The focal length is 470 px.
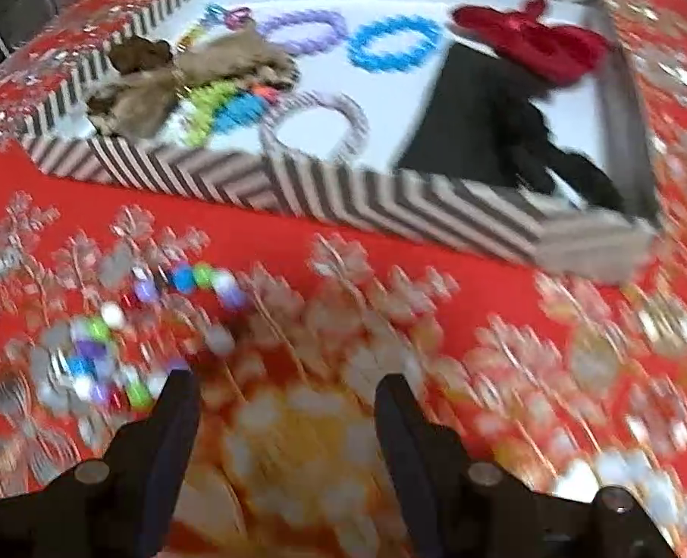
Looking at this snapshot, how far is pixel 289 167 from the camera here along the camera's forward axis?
167mm

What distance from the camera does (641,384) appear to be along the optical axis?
5.39 inches

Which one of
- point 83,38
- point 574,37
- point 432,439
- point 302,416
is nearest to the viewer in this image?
point 432,439

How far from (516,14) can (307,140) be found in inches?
6.23

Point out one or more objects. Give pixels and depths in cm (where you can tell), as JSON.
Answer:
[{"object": "striped box", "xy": [342, 193], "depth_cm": 16.9}, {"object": "bead bracelet", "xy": [145, 337]}]

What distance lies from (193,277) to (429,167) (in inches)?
4.00

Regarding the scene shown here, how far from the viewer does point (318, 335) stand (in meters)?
0.166

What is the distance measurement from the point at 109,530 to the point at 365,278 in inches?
5.12

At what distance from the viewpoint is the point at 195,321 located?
0.175 metres

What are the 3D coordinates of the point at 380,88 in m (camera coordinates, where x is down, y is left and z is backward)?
(-0.105, -0.022, -0.242)

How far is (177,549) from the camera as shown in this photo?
12.6cm

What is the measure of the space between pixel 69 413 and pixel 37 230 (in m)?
0.123

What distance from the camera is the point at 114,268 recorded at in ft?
0.645

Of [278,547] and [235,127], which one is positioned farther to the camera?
[235,127]

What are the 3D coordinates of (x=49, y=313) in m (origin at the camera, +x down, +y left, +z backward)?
(0.017, 0.137, -0.187)

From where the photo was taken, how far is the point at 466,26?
0.252 meters

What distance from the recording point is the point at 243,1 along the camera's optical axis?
338mm

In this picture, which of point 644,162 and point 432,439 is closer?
point 432,439
